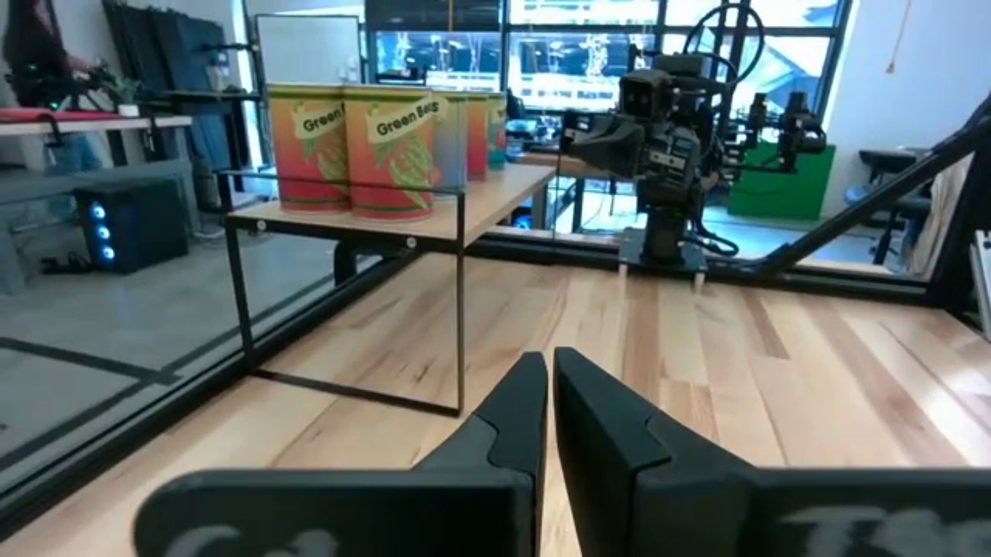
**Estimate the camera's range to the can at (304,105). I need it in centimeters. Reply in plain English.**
I'd say 37.5 cm.

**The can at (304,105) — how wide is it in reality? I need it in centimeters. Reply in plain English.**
Close to 5.6 cm.

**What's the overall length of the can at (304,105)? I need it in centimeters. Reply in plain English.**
9.5 cm or so.

